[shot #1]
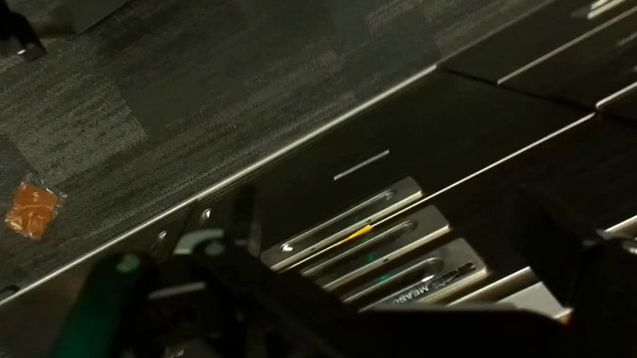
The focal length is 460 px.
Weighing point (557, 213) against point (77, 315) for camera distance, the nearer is point (77, 315).
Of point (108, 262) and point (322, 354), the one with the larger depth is point (108, 262).
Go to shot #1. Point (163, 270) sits 11.2 centimeters from the camera.
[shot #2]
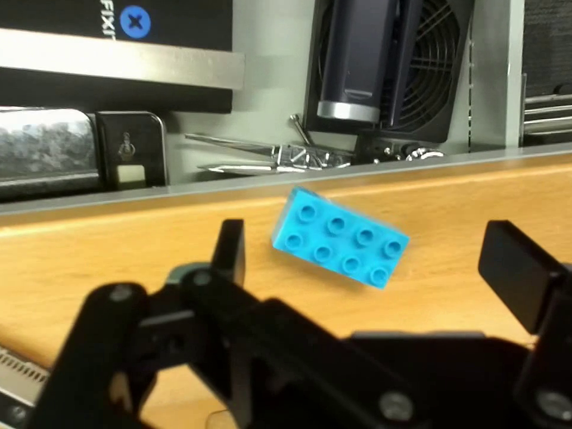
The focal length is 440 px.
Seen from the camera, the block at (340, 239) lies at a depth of 22.3 centimeters.
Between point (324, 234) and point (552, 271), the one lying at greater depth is point (324, 234).
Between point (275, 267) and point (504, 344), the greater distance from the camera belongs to point (275, 267).
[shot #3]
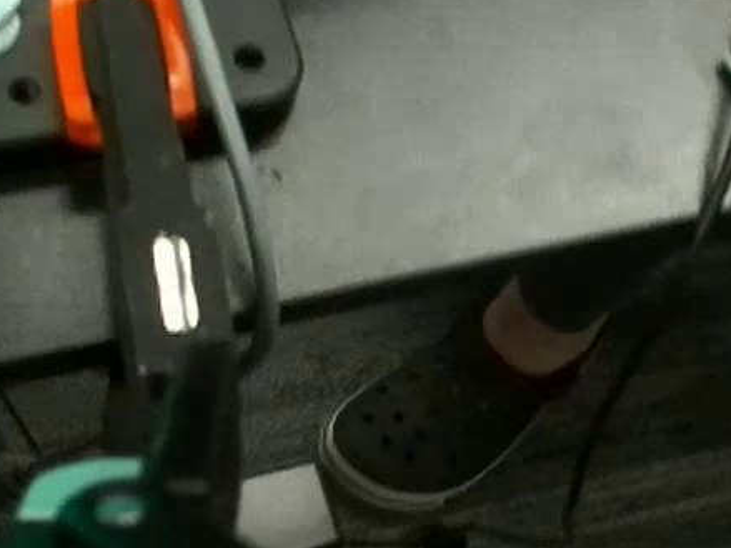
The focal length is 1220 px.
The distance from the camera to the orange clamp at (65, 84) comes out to 30.0 centimeters.
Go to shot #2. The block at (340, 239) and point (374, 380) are 15.2 centimeters apart.
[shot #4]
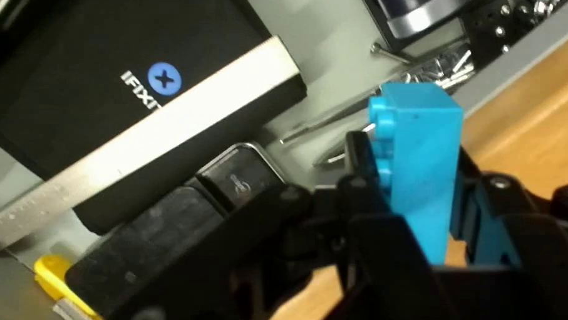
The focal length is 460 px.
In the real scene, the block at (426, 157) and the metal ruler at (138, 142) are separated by 21.1 centimeters, point to point.
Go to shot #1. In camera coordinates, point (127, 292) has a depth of 9.6 centimeters.
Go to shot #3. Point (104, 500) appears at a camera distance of 11.3 centimeters.
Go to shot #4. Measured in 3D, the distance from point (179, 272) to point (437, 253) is 9.0 centimeters.
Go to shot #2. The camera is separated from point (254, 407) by 9.0 centimeters.
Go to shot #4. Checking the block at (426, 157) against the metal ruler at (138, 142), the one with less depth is the block.
